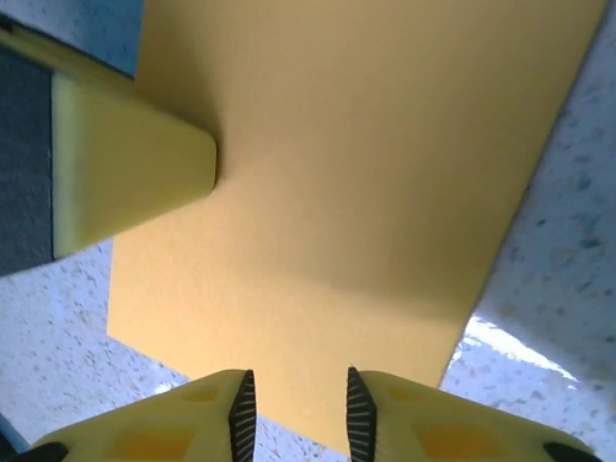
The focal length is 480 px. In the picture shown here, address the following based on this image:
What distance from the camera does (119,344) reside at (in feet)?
0.70

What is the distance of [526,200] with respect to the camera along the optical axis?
0.10m

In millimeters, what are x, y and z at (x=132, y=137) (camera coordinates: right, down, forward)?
(-37, -20, 98)

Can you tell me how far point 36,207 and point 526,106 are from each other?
0.10 m

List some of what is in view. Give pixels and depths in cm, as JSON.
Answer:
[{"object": "paper", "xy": [367, 137], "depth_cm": 11.6}]

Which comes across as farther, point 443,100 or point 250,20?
point 250,20

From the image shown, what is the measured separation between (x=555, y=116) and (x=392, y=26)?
40mm

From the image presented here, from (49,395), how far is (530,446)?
0.934 ft

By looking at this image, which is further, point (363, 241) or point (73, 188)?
point (363, 241)

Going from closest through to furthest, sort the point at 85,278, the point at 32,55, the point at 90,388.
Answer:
the point at 32,55 → the point at 85,278 → the point at 90,388

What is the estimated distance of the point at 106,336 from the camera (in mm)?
218

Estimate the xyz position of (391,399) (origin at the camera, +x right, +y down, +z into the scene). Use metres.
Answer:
(0.013, 0.026, 0.076)

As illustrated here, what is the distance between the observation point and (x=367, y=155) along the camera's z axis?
0.12 m

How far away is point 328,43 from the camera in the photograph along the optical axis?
11.6 centimetres

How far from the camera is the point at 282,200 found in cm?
13.5

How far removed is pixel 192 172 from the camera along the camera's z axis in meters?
0.12

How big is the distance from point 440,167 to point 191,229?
87 millimetres

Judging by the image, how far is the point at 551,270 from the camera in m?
0.10
